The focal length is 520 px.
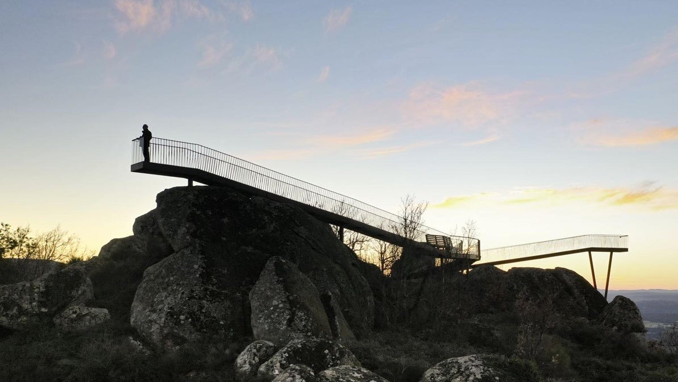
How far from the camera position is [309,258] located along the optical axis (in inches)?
1074

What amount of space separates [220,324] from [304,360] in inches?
303

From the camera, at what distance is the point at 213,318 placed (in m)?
21.9

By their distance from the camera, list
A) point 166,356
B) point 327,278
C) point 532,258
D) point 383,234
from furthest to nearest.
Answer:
point 532,258 → point 383,234 → point 327,278 → point 166,356

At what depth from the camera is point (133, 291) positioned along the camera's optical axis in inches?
1034

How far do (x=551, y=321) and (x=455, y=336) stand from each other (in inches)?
228

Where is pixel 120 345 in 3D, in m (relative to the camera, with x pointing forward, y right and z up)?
(20.09, -8.51, -6.01)

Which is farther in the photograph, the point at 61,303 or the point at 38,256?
the point at 38,256

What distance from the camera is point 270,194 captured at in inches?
1287

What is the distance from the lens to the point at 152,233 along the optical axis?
26.6 m

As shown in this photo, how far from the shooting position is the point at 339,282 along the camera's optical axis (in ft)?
90.3

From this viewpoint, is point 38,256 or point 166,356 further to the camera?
point 38,256

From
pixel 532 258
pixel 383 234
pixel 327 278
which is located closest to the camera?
pixel 327 278

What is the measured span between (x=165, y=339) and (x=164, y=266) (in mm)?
3839

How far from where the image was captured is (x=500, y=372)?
1383cm

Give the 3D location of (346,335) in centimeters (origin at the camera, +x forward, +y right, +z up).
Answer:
(2366, 35, -661)

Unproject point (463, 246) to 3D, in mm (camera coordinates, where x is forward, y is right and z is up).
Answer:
(43531, 10492, -4660)

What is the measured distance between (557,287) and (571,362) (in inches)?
590

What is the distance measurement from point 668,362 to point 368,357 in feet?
81.9

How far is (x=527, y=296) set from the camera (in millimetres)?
42188

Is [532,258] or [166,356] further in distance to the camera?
[532,258]

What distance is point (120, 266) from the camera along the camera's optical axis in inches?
1174

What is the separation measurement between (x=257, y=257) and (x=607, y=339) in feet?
84.0
